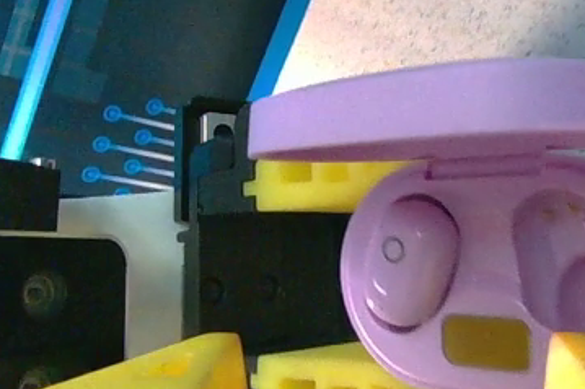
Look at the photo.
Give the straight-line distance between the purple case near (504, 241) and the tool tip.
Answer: 2.6 centimetres from the fingertips.
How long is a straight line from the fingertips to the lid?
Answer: I'd put it at 4.4 centimetres.
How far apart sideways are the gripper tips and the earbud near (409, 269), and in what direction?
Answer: About 0.3 centimetres to the right, I think.
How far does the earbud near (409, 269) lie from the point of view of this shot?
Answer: About 10.9 centimetres from the camera.
